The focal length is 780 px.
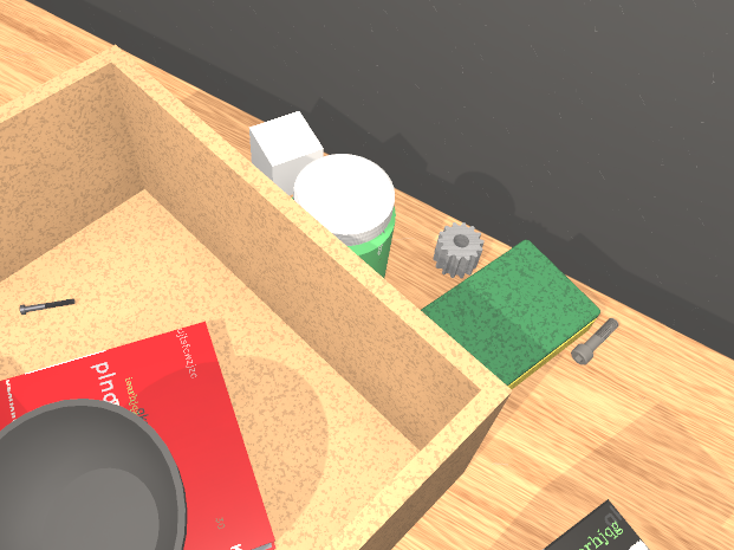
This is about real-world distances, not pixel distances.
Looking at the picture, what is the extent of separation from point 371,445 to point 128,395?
0.143 metres

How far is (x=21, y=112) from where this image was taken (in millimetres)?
421

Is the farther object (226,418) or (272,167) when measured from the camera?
(272,167)

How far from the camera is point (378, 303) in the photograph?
1.244 ft

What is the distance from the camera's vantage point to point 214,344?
1.591ft

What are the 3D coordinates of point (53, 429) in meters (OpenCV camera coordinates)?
(-0.137, 0.068, 0.340)

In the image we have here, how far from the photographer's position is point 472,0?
0.671 meters

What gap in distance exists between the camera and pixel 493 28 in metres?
0.682

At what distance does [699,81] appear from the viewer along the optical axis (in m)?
0.616

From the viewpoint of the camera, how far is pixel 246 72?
0.909m

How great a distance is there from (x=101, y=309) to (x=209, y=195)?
107 millimetres

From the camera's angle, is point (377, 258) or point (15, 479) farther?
point (377, 258)

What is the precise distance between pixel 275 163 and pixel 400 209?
3.78 inches

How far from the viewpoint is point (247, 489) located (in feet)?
1.377

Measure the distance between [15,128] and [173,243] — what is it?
129 mm

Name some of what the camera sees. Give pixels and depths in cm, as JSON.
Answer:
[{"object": "block", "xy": [284, 149], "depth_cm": 52.7}, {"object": "sponge", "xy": [514, 314], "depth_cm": 48.8}, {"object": "gear", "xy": [458, 250], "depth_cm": 51.4}, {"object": "bolt", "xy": [45, 305], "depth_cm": 48.5}]

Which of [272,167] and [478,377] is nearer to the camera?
[478,377]

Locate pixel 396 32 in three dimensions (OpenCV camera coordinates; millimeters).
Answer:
(28, -232, 743)
